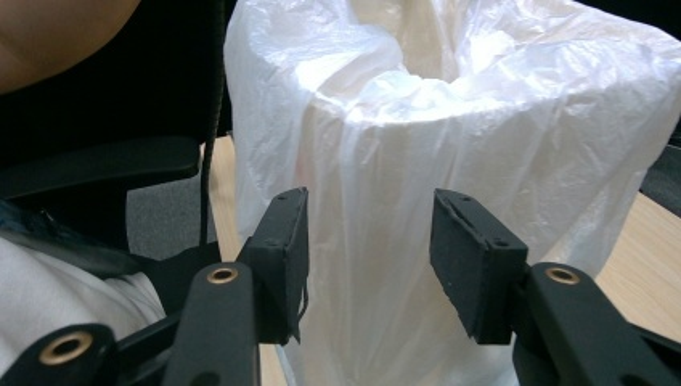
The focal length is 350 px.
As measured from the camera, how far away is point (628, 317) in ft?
1.22

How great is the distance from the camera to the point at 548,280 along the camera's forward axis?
65 millimetres

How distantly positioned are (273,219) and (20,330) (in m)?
0.30

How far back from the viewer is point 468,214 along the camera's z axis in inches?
3.15

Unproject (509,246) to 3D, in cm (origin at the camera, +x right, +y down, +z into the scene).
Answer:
(3.4, 1.0, 6.9)

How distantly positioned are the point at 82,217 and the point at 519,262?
552 millimetres

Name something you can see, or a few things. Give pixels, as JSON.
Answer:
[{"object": "bag", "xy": [386, 242]}]

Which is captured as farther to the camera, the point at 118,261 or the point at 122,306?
the point at 118,261

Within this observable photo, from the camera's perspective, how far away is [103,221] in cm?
48.4

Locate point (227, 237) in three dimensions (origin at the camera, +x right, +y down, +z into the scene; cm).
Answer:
(-14.4, 5.6, 44.9)

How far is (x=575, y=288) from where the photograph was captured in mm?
63

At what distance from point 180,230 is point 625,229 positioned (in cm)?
126.8

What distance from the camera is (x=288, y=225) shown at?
0.260 feet

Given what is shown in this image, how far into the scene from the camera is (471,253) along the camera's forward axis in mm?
74

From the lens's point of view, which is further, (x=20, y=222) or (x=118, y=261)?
(x=118, y=261)

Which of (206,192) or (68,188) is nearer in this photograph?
(68,188)

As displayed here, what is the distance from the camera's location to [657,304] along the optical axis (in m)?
0.38

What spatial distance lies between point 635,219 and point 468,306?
1.803 feet
